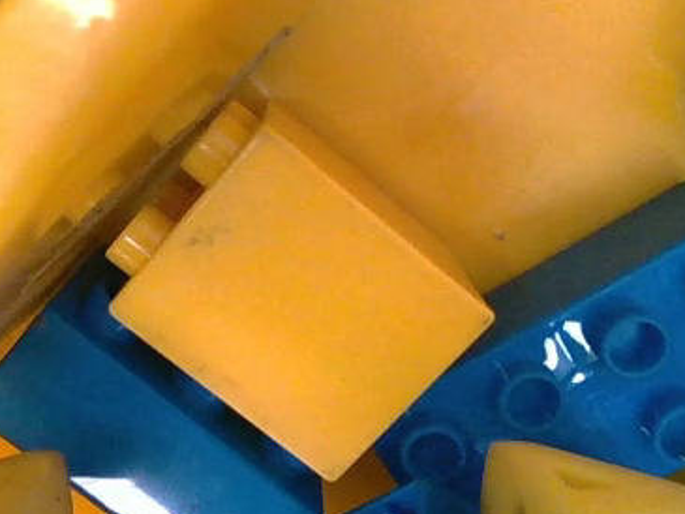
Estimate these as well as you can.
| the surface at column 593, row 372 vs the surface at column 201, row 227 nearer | The surface at column 201, row 227. |
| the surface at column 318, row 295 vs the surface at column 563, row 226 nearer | The surface at column 318, row 295. |
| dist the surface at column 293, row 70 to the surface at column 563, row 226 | 5.1 cm. |
